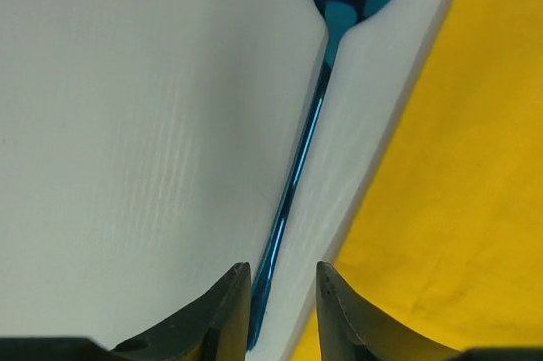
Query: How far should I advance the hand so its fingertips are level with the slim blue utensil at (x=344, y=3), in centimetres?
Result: 8 centimetres
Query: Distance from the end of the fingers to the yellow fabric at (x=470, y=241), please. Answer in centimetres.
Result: 9 centimetres
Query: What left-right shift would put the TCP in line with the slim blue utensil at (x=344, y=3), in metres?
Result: right by 0.02 metres
